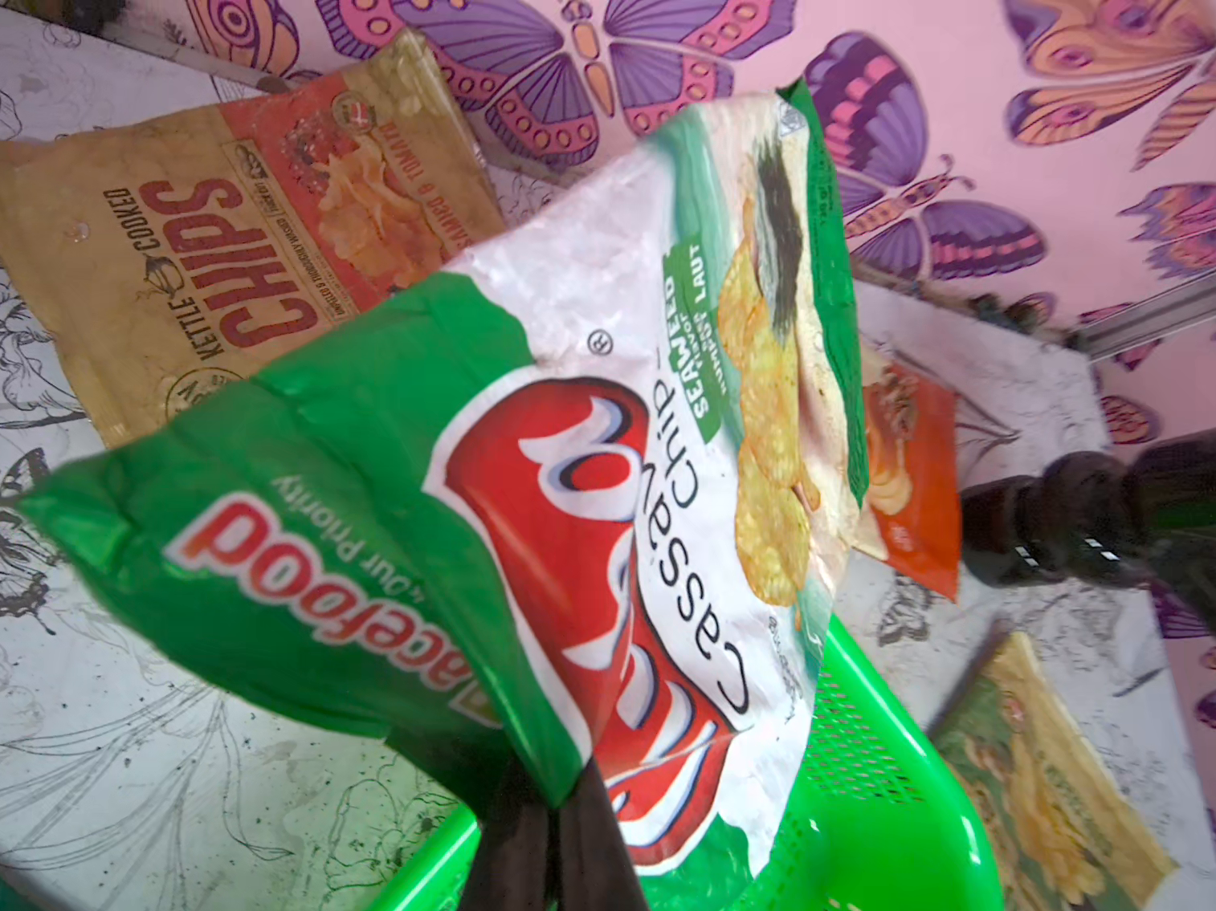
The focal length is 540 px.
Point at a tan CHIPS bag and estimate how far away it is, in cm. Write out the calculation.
Pixel: (201, 235)
Edges: (28, 305), (440, 73)
Size in the image = √((440 - 28)² + (305 - 73)²) = 473 px
True size ≈ 28.0 cm
Depth = focal length × true size / size in the image = 540 × 28.0 / 473 = 32.0 cm
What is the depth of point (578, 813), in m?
0.076
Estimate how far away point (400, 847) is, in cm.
29.1
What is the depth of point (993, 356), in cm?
57.4
